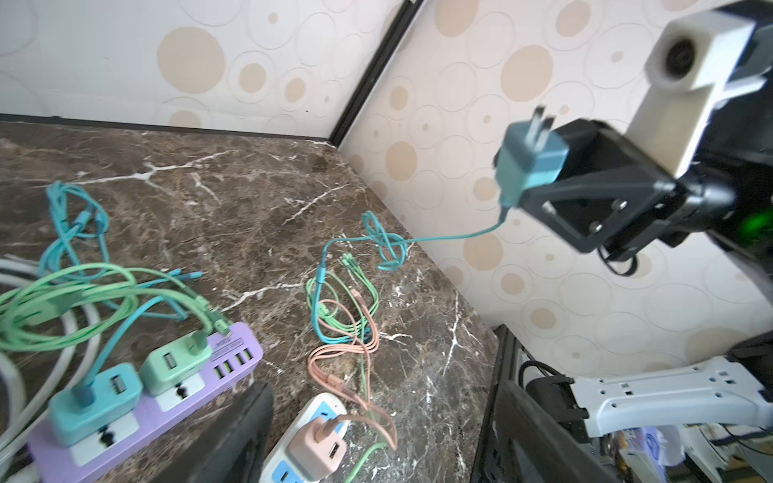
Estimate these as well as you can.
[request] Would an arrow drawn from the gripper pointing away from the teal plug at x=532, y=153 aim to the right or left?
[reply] left
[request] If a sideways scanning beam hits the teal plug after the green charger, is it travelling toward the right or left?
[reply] right
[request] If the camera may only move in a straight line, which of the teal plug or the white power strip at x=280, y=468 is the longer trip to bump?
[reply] the white power strip
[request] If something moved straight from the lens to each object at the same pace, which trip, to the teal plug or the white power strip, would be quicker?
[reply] the teal plug
